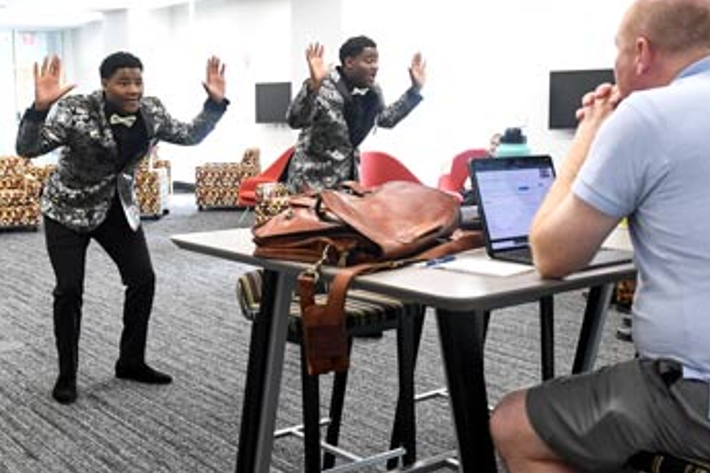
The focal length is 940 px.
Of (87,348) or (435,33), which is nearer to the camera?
(87,348)

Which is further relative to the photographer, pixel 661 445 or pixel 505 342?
pixel 505 342

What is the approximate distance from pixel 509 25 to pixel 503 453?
28.1 ft

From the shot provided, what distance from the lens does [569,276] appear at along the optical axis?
180cm

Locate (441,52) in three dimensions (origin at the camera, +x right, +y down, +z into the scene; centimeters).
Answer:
(97, -207, 1062)

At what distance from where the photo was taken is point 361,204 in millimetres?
2086

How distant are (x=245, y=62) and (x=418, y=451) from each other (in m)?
11.2

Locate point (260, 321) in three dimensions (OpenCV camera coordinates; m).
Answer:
(-0.24, 0.22, 2.40)

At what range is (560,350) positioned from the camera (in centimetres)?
502

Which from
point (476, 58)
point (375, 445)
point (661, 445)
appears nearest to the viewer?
point (661, 445)

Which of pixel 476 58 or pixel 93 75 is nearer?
pixel 476 58

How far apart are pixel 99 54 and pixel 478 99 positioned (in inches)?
387

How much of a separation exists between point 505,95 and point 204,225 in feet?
11.9

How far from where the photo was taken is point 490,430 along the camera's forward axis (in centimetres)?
181

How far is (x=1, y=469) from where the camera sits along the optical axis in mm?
3309

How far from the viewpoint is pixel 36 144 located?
13.0 ft

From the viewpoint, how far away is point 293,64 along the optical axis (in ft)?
41.0

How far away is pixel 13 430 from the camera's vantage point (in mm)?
3715

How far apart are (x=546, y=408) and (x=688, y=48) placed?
2.33 feet

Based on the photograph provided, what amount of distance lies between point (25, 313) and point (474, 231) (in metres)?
4.40

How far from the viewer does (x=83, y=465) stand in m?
3.34

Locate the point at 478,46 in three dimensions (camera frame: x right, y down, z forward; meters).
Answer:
(1.33, -2.06, 10.20)

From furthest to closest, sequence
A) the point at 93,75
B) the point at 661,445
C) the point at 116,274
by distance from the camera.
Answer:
the point at 93,75
the point at 116,274
the point at 661,445
